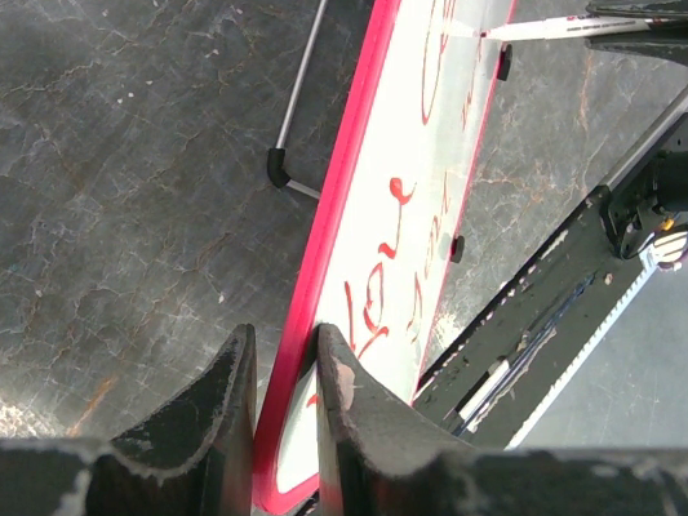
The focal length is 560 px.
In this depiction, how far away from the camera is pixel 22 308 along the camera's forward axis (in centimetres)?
28.0

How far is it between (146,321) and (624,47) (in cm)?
29.0

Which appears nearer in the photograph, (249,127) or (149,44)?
(149,44)

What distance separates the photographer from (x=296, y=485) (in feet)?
0.488

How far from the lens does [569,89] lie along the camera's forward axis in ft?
1.776

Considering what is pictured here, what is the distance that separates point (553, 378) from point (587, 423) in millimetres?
85

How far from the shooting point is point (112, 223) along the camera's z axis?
1.002ft

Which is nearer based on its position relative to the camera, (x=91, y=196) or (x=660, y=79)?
(x=91, y=196)

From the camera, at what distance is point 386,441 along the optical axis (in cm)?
7.6

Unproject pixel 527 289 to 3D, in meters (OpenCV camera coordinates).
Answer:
(0.165, 0.029, 0.523)

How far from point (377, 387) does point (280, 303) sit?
10.94 inches

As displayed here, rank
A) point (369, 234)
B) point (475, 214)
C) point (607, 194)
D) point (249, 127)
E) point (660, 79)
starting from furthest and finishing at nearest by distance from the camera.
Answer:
point (660, 79), point (607, 194), point (475, 214), point (249, 127), point (369, 234)

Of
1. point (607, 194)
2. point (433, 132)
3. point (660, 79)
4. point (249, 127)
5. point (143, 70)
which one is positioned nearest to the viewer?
point (433, 132)

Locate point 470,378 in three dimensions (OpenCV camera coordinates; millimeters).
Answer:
(107, 103, 487)

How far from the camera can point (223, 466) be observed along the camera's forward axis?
0.227 ft

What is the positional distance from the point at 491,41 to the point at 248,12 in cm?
15.3

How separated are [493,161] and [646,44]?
213 mm

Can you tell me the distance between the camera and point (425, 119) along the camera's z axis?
220mm

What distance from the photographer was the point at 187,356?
1.103 feet

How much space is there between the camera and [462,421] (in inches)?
19.01

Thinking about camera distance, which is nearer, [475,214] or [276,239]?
[276,239]

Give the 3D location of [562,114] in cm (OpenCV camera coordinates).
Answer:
(20.0, -13.3, 53.7)

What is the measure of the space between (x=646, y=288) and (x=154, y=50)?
1.862ft
